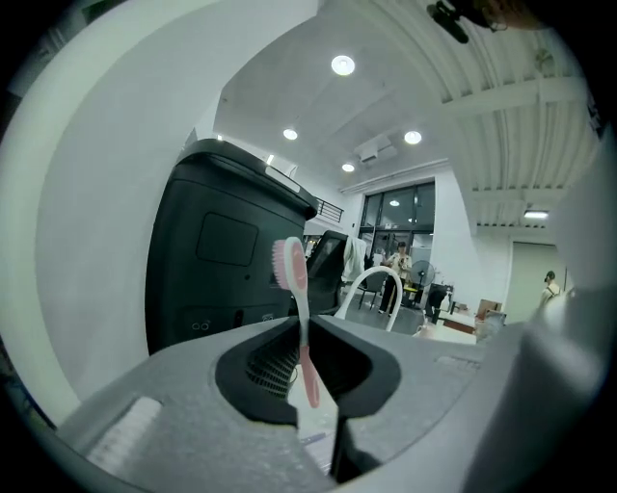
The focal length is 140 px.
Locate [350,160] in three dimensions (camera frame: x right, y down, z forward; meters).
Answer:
(1.956, -3.637, 5.582)

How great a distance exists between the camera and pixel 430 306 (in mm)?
3062

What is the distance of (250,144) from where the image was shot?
16.287 feet

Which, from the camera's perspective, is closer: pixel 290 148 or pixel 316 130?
pixel 316 130

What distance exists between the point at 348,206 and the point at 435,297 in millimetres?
5752

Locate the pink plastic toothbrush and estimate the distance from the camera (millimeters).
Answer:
(290, 268), 96 millimeters

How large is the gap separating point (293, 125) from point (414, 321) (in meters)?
6.74

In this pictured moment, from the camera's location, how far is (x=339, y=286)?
116.5cm

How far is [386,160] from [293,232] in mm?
6663

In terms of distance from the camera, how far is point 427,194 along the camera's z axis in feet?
14.69

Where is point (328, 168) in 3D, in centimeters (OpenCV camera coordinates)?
(110.7, -364.8, 637.8)

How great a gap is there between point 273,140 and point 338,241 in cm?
610.9

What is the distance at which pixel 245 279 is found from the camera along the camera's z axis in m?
0.42

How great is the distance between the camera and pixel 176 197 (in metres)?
0.28

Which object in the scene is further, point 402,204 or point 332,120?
point 402,204

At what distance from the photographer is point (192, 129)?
3.720ft

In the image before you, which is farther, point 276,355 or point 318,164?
point 318,164

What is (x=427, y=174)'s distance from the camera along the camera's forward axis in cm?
409.7
